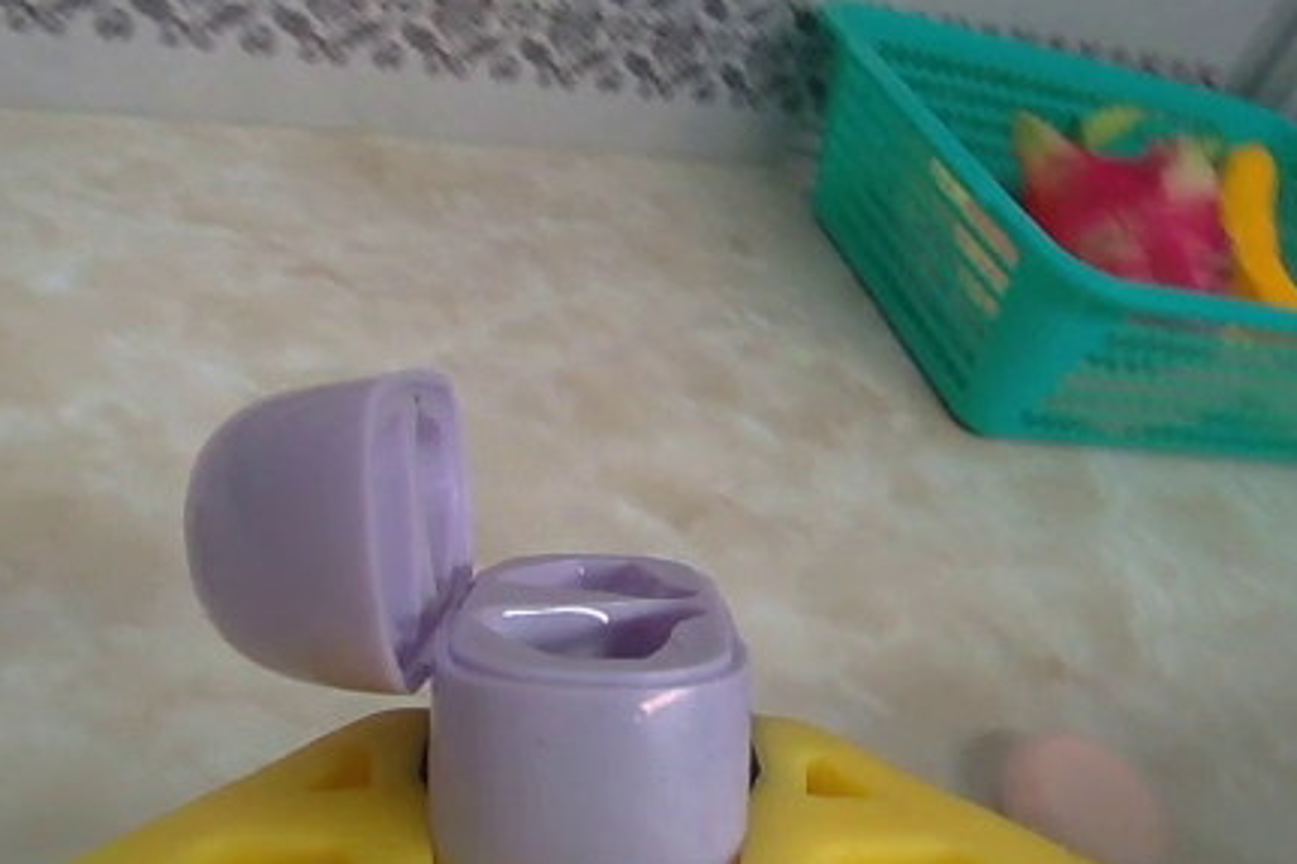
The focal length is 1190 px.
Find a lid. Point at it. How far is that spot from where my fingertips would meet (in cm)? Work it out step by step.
Where the fingertips would meet: at (588, 791), depth ≈ 9.4 cm
Lid: at (329, 507), depth ≈ 8.2 cm
Ahead = object depth - fingertip depth = 8.2 - 9.4 = -1.2 cm
Right of the fingertips ≈ -1.8 cm
Down from the fingertips ≈ -2.4 cm
Straight-line distance = √(ahead² + right² + down²) = √((-1.2)² + (-1.8)² + (-2.4)²) = 3.2 cm
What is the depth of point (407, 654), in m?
0.085
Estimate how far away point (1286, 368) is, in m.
0.508
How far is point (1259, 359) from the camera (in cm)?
49.9
